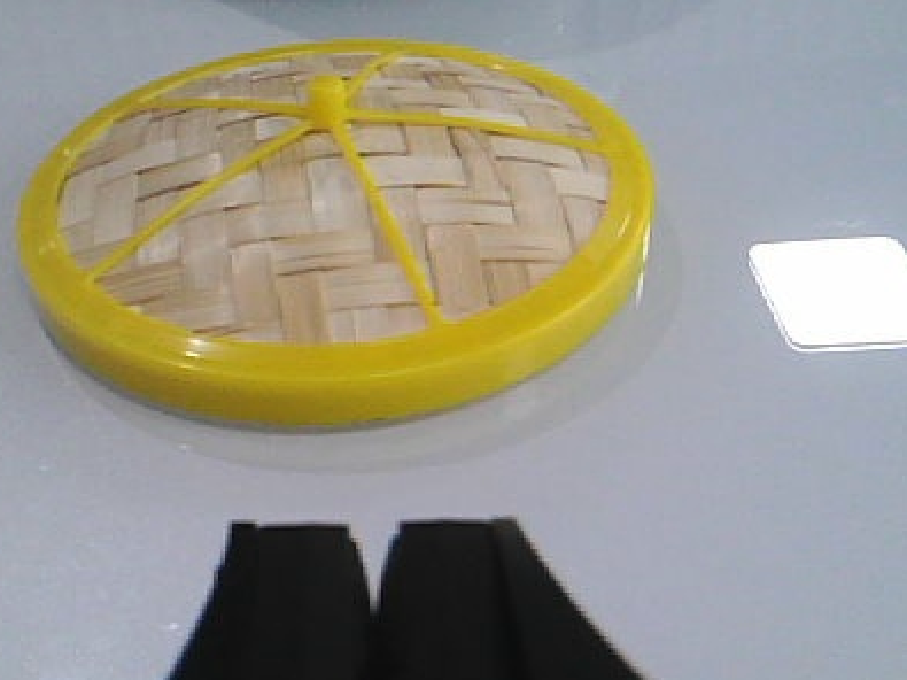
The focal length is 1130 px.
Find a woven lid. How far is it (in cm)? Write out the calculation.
Location: (336, 223)
Edge pixels: (19, 234), (650, 234)
Span in the image = 650 − 19 = 631 px
Physical span ≈ 21.0 cm
Depth = focal length × physical span ÷ span in the image = 1130 × 21.0 ÷ 631 = 37.6 cm
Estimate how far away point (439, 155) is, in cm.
37.9
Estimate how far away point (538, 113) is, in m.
0.415
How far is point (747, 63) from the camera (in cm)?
49.6
